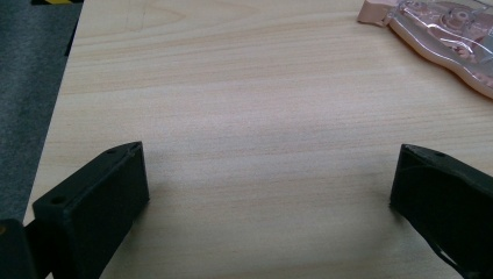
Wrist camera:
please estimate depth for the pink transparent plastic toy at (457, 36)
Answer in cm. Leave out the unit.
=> 13.2
